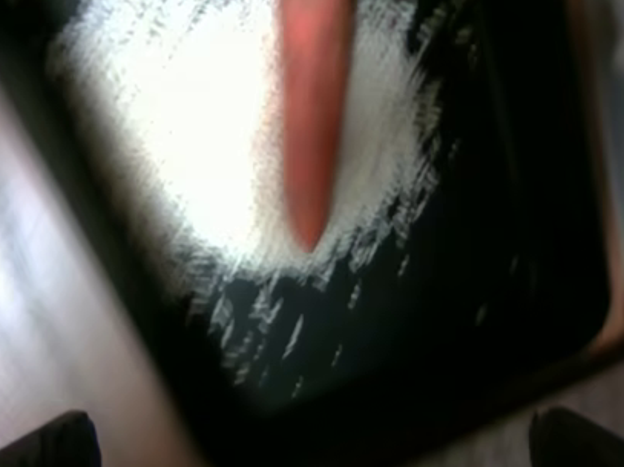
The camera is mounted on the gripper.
The arm's lateral step to align the jaws with the black tray @ [508, 230] is 0.09 m right.
The along-axis distance from the fingertips to the black tray @ [508, 230] works out to 0.15 m.
